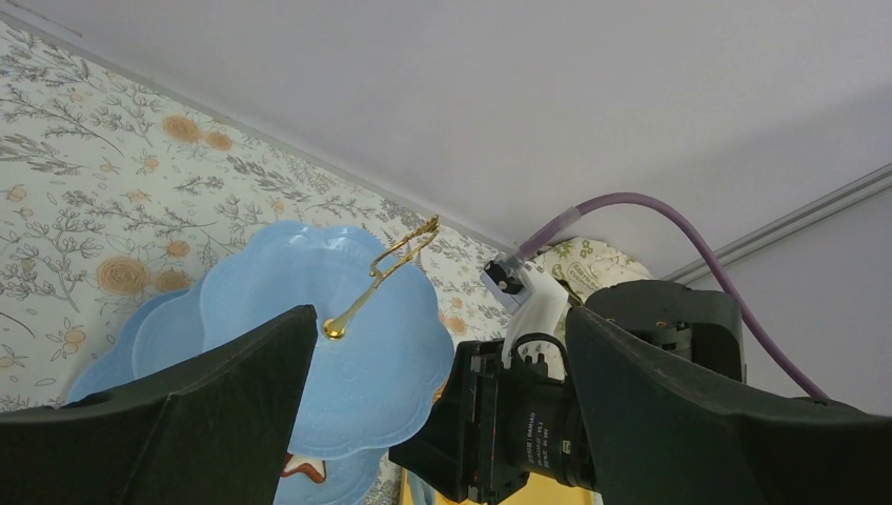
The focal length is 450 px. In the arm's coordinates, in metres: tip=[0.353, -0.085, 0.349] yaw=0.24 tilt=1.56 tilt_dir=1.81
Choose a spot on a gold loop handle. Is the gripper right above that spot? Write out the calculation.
Gold loop handle: at (383, 271)
Going straight down, the gripper lands at: (189, 494)
Gap right in the image ≈ 0.042 m
Gap up in the image ≈ 0.115 m
Image right, in the arm's axes = (cos(yaw), sin(yaw)) = (cos(0.24), sin(0.24)) = (0.971, 0.238)
Image up, in the arm's axes = (-sin(yaw), cos(yaw)) = (-0.238, 0.971)
Move = gap right · image right + gap up · image up = 0.042 · (0.971, 0.238) + 0.115 · (-0.238, 0.971) = (0.013, 0.122) m
New position = tip + move = (0.353, -0.085) + (0.013, 0.122) = (0.366, 0.037) m
Distance to move = √(0.013² + 0.122²) = 0.123 m
Lined up (within 0.02 m)? 0.123 ≥ 0.02, so no
